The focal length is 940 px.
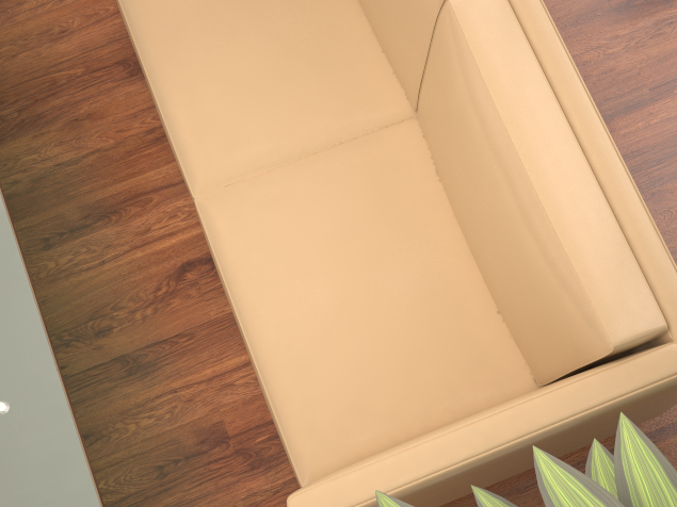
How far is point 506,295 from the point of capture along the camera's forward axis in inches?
80.4

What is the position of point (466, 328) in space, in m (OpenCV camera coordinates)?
(0.30, 0.17, 2.16)

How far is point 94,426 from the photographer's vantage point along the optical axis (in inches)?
102

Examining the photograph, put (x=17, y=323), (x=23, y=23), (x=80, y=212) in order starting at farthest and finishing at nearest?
(x=23, y=23)
(x=80, y=212)
(x=17, y=323)

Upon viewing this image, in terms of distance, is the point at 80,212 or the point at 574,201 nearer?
the point at 574,201

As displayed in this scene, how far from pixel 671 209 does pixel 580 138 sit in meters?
0.90

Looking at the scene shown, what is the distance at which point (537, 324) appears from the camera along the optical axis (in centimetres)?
194

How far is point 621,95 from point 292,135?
103 cm

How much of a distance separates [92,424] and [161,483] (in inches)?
10.2

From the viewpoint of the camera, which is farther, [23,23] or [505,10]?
[23,23]

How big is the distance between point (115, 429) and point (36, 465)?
58 centimetres

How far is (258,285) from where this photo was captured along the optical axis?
2.23m

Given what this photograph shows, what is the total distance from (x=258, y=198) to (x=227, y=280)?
22cm

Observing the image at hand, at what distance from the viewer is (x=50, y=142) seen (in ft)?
9.50

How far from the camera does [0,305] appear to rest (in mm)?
2131

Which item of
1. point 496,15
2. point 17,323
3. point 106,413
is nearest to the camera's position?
point 496,15

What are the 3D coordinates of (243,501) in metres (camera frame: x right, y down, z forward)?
(-0.25, 0.66, 2.48)

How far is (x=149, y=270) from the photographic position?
273cm

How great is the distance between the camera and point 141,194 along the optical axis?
9.22 ft

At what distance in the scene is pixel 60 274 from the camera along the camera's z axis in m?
2.75

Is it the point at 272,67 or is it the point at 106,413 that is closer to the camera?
the point at 272,67

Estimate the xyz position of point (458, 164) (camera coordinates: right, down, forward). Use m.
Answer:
(0.26, -0.19, 2.07)

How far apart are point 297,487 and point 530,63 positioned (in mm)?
1257
